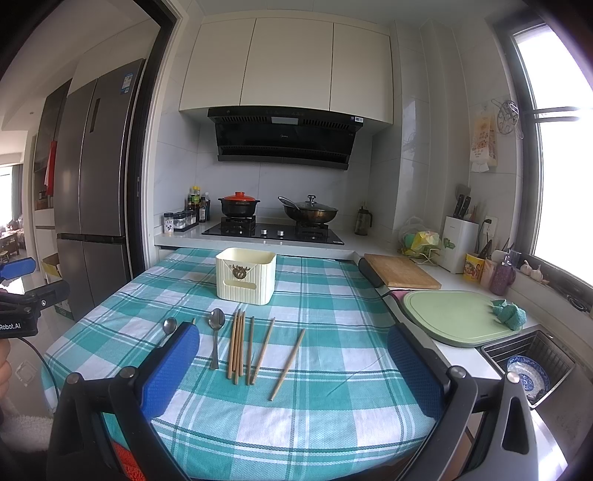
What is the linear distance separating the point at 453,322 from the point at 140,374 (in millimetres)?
596

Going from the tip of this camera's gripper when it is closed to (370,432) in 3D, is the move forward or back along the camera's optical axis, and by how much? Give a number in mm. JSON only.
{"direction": "forward", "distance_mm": 127}

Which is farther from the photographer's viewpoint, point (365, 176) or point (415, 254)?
point (365, 176)

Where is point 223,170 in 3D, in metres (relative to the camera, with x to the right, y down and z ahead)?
(-0.492, -0.609, 1.492)

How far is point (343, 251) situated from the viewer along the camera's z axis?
106.4 centimetres

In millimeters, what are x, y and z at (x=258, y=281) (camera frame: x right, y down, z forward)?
(-90, 70, 609)

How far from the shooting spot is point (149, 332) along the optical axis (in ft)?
1.42

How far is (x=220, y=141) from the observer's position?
1289 mm

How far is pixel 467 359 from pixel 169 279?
34.97 inches

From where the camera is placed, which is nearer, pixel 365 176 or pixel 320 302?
pixel 320 302

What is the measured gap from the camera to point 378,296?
0.74 metres

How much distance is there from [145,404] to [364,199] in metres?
1.67

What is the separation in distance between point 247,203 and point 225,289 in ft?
2.43

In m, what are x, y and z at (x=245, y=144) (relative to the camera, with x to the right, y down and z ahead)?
(-0.301, -0.713, 1.319)

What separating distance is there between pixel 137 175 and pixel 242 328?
92.2cm

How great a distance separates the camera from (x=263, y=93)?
1012 millimetres

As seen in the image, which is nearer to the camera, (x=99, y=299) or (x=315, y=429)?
(x=315, y=429)

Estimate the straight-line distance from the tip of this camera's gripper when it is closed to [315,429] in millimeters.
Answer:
266

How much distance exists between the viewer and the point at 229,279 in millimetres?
617

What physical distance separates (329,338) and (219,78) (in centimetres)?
139.7

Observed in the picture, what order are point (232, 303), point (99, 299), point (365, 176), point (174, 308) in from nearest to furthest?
point (174, 308), point (232, 303), point (99, 299), point (365, 176)

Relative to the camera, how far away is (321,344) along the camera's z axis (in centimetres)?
48.2

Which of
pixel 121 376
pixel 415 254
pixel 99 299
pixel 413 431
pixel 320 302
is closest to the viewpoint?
pixel 121 376

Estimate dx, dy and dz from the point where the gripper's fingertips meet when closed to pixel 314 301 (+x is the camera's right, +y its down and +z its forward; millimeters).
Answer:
(64, 103, 547)

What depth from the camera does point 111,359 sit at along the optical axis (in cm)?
31.6

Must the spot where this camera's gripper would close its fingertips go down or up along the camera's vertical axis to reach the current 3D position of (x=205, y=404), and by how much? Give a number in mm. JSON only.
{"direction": "down", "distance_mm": 202}

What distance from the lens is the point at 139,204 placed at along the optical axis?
0.91 metres
